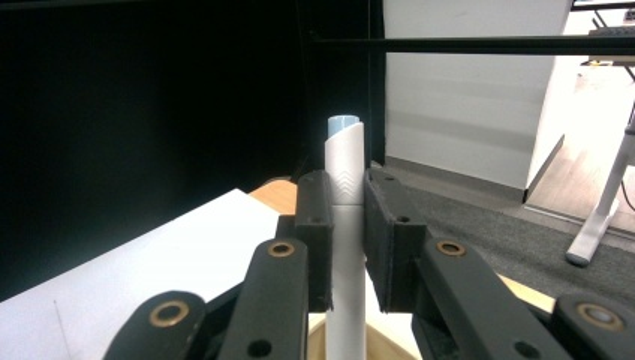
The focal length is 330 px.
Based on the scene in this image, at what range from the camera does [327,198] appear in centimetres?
8.9

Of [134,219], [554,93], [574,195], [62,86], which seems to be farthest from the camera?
[574,195]

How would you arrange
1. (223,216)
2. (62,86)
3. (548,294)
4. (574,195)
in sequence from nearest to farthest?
(223,216) → (62,86) → (548,294) → (574,195)

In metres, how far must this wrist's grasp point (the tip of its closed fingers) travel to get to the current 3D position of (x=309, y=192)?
0.023

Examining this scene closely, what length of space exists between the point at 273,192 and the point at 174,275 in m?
0.239

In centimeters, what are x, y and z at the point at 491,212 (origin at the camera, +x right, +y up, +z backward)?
(80.5, -14.6, -148.0)

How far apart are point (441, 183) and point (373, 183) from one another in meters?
1.766

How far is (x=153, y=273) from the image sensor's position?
0.423 metres

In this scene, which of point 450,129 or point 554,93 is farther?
point 450,129

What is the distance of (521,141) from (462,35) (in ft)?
1.744

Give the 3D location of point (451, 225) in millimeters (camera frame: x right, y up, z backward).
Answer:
(601, -201, -1438)

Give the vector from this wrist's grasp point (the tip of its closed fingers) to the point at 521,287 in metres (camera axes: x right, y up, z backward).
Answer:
(0.228, -0.115, -0.259)

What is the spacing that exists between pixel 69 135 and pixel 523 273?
147.4 centimetres

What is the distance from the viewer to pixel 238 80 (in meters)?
1.151

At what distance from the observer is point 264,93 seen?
1.254m

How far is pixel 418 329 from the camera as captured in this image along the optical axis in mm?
75

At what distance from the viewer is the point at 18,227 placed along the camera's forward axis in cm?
75.5

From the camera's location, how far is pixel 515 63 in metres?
1.313

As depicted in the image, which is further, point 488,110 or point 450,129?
point 450,129

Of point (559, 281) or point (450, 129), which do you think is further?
point (450, 129)

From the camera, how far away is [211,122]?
3.608 feet

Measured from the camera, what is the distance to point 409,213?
80 millimetres

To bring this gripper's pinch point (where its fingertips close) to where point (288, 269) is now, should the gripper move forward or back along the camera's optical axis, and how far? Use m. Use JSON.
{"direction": "back", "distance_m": 0.047}

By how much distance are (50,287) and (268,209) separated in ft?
1.006

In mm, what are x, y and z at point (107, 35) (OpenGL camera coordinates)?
(-524, 363, -808)

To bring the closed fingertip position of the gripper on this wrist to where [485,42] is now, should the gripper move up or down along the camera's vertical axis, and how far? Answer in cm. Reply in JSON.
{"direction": "up", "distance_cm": 36.7}

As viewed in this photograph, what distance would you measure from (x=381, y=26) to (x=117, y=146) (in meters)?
1.225
